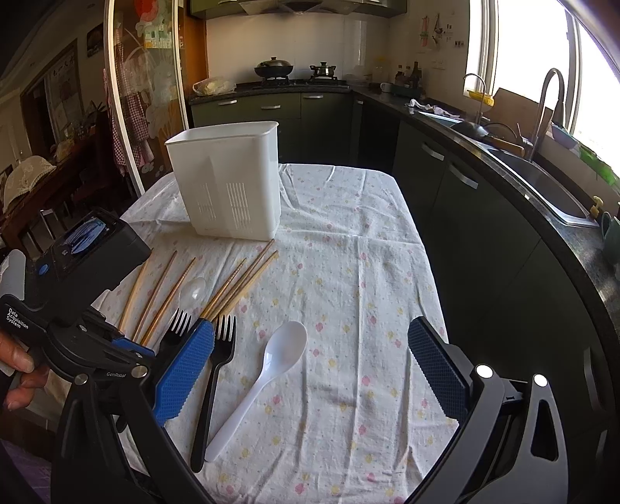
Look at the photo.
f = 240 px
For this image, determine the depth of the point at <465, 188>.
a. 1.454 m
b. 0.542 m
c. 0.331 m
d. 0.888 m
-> b.
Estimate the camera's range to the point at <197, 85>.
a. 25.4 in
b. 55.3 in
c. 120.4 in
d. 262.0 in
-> b.
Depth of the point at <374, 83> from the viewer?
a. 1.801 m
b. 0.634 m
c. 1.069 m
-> a.
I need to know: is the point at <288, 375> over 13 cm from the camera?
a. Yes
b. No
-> a.
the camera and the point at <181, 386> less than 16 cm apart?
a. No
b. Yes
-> b.
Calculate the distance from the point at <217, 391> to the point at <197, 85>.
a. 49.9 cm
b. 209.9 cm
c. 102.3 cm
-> b.
